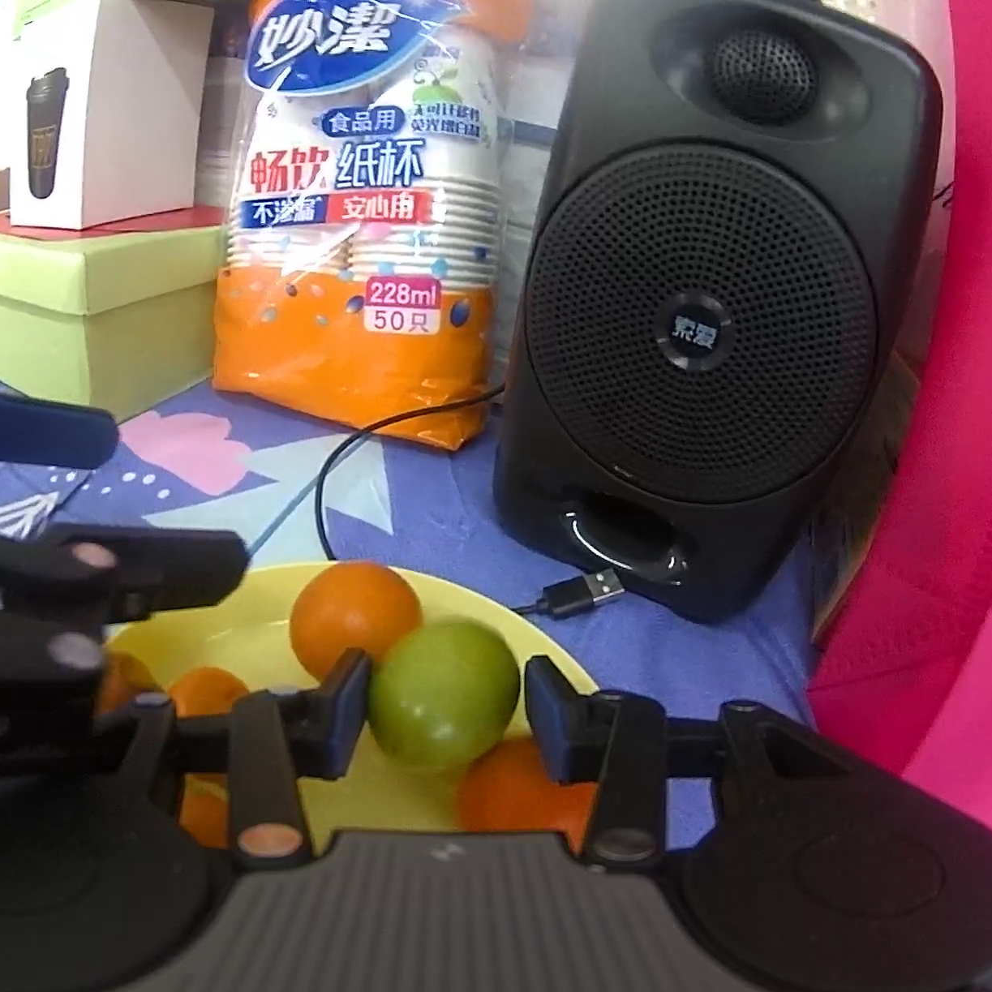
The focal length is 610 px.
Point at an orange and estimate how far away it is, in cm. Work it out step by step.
Pixel: (355, 617)
Edges: (298, 661), (398, 574)
Span in the image = √((398 - 298)² + (661 - 574)²) = 133 px
Physical span ≈ 4.0 cm
Depth = focal length × physical span / span in the image = 610 × 4.0 / 133 = 18.3 cm
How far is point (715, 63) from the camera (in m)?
0.131
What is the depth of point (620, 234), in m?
0.168
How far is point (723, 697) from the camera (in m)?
0.198
